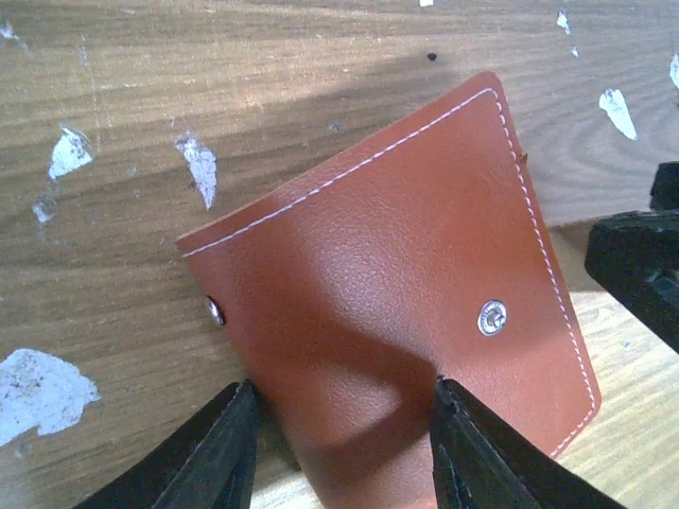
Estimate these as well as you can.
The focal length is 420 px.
[request] depth from camera for the surface at (569,456)
Answer in millimetres.
[reply] 146 millimetres
[request] is the surface at (267,428) more distant from the lens than the surface at (20,116)
Write 1 for yes and 0 for no.
[reply] 1
[request] Can you tell how far the surface at (148,187) is from the camera in millimetres?
[reply] 85 millimetres
